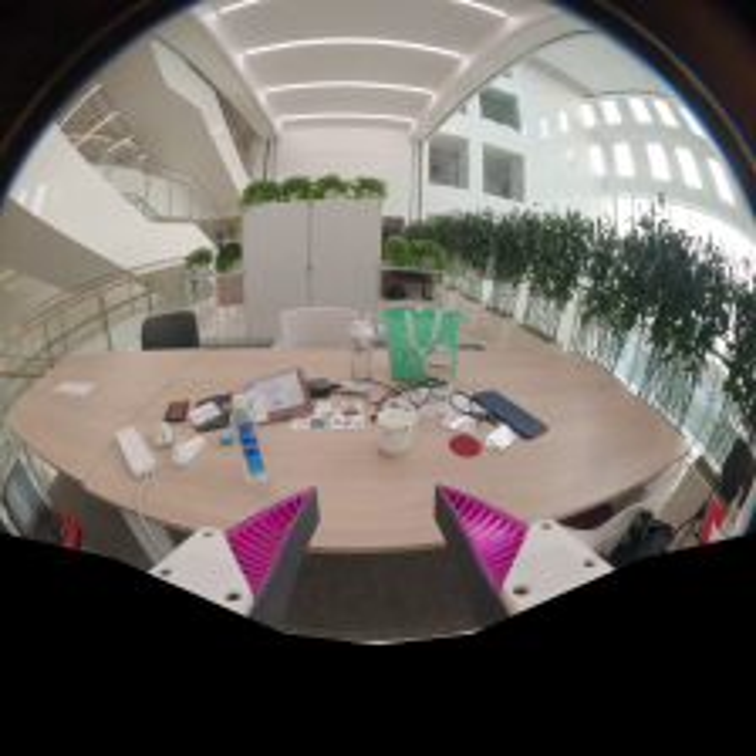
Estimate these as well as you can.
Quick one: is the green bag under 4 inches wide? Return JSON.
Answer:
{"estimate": false}
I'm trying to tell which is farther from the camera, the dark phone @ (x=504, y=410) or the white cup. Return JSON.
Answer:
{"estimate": "dark phone"}
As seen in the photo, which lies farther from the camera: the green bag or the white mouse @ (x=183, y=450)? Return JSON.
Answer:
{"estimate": "green bag"}
